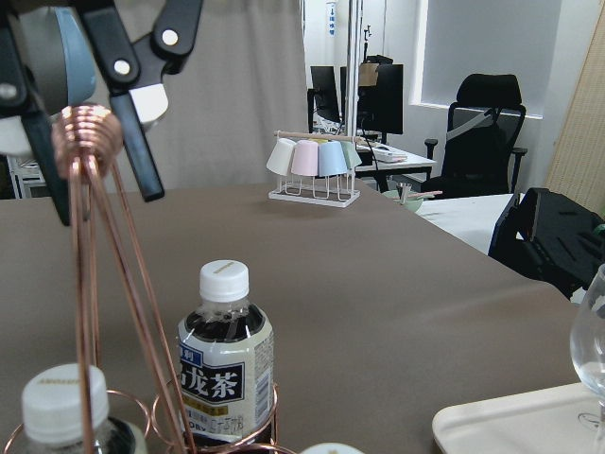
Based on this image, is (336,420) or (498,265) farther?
(498,265)

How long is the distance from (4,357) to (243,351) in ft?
1.43

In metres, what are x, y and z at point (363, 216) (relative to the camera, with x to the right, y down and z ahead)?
(0.146, -0.023, 1.069)

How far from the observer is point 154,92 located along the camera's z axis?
0.504 feet

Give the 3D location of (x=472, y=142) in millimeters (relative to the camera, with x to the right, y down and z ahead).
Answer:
(1211, -599, 3142)

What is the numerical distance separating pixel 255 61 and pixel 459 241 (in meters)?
1.29

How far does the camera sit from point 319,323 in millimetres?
615

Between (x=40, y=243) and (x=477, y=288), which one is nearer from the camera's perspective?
(x=477, y=288)

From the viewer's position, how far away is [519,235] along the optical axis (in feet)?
2.96

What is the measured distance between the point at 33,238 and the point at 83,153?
0.94 metres

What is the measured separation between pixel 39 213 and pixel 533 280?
3.636 ft

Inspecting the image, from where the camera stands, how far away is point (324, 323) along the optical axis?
61.5 centimetres

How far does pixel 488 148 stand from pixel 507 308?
2.73m

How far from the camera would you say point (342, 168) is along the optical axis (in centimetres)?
111.7

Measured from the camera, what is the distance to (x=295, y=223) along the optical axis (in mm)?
1016

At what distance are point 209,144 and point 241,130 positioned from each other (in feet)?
0.50

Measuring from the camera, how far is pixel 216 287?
26.4 centimetres

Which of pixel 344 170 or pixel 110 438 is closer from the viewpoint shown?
pixel 110 438

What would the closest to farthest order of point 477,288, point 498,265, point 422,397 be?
point 422,397 → point 477,288 → point 498,265

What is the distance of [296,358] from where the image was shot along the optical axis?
538mm

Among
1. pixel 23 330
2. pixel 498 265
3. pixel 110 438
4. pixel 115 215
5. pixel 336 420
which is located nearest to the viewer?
pixel 110 438

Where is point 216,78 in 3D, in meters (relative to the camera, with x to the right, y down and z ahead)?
(-0.361, -0.611, 1.821)

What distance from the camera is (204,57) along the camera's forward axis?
178.4 centimetres
